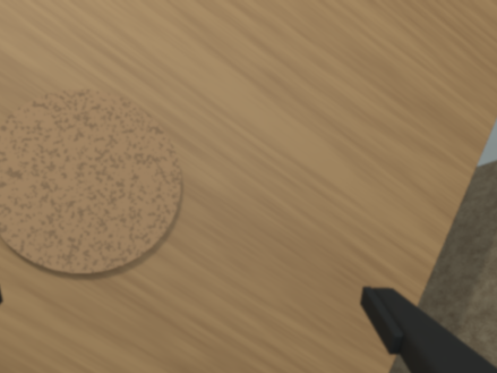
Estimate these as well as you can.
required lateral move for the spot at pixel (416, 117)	Right.
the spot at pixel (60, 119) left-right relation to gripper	Left.
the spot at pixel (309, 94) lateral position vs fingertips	Right: 7 centimeters.
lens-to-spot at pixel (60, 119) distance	20 centimeters.
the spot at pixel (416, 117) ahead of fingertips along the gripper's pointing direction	18 centimeters.
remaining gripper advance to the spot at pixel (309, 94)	17 centimeters.
